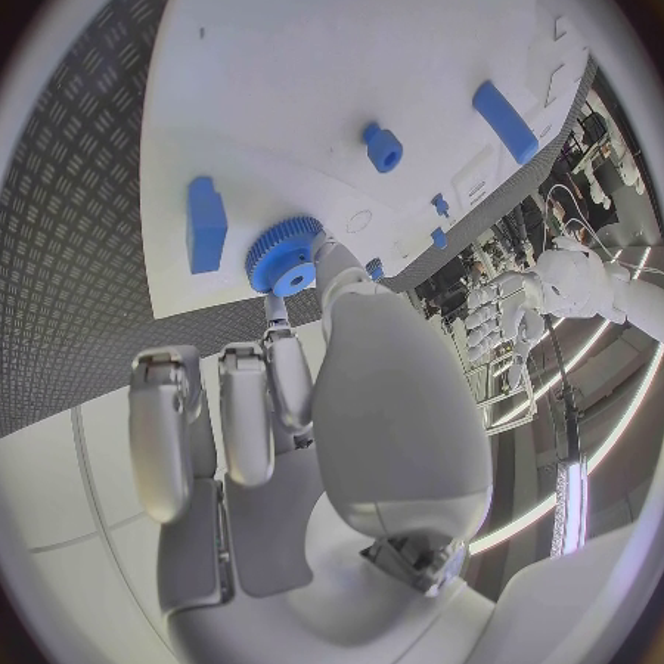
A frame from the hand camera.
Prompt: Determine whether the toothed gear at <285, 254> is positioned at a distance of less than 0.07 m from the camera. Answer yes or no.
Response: no

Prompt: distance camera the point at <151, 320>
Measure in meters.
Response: 0.111 m

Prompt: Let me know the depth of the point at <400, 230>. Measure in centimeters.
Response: 20.8 cm

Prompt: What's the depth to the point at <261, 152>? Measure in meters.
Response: 0.066 m

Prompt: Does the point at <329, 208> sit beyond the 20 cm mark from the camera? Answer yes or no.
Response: no

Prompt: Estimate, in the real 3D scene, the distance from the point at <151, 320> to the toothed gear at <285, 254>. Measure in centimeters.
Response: 11.0 cm

